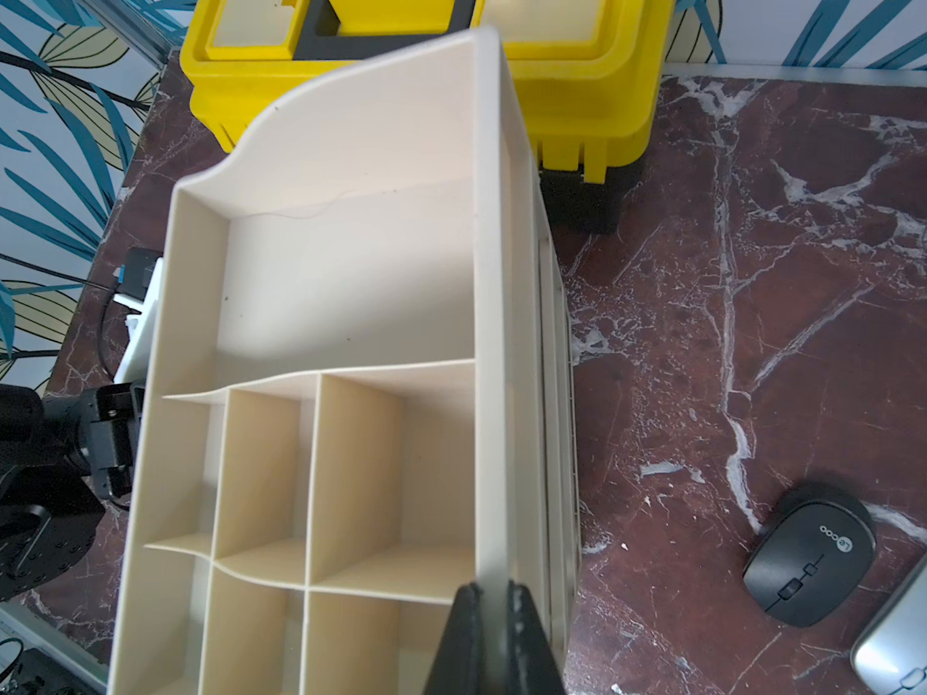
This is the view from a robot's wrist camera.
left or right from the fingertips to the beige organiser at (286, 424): left
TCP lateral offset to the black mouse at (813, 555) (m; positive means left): -0.225
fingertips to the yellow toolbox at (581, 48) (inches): 10.3
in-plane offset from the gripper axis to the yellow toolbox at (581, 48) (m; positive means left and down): [-0.049, -0.132]
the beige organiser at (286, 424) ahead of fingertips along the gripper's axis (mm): 77
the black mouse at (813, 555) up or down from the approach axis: down
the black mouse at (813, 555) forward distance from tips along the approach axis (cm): 14.7
